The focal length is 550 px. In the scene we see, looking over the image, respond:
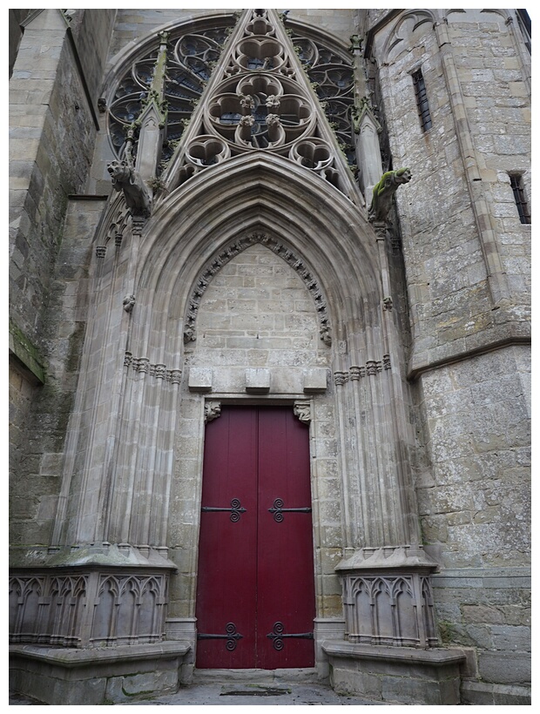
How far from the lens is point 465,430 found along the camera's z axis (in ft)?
18.9

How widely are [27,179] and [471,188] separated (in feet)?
17.8

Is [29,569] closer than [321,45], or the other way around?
[29,569]

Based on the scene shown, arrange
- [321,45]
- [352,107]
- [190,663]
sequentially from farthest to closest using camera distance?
1. [321,45]
2. [352,107]
3. [190,663]

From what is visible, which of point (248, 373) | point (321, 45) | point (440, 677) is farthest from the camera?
point (321, 45)

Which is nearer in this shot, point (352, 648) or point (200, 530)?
point (352, 648)

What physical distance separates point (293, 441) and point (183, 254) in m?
2.83

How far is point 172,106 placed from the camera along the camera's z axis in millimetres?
10336

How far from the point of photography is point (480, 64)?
738cm

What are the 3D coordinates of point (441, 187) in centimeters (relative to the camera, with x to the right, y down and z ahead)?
(212, -210, 687)

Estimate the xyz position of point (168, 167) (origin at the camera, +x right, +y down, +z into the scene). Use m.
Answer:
(-1.36, -2.55, 7.45)

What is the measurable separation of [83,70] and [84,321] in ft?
14.8

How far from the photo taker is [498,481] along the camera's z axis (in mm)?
5359

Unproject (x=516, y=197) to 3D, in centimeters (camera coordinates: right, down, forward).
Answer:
(289, -188, 652)

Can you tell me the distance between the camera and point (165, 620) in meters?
5.83

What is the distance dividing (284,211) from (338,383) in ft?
8.50

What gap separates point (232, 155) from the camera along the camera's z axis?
782 cm

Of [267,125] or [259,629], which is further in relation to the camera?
[267,125]

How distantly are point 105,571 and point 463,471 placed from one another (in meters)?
3.68

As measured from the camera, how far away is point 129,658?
5090 mm

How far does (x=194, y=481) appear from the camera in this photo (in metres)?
6.53

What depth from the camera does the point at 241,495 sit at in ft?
21.8

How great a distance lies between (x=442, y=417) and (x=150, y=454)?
10.7ft
